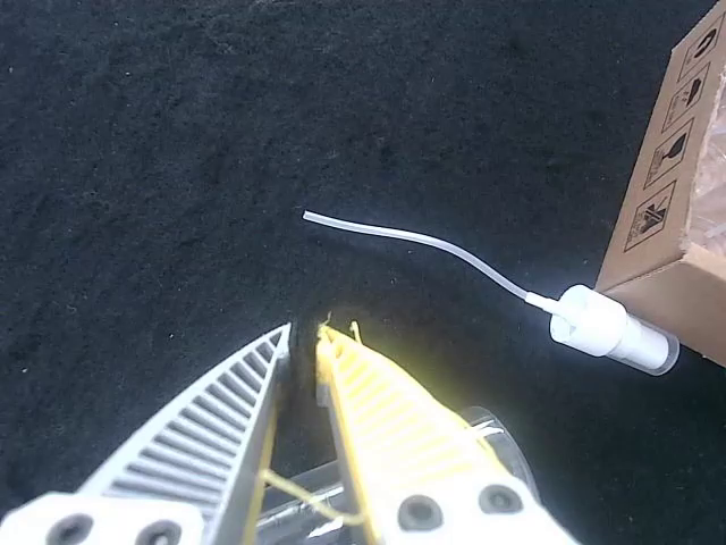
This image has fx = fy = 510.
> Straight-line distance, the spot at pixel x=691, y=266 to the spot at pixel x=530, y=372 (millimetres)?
67 mm
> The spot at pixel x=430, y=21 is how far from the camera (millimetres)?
It's roughly 270 mm from the lens.
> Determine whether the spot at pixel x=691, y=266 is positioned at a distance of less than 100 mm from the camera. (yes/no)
No.
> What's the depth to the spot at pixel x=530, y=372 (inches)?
8.0 in or so.
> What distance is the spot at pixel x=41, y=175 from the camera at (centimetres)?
Maybe 22.0 cm.
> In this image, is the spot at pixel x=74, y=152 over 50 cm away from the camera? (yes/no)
No.
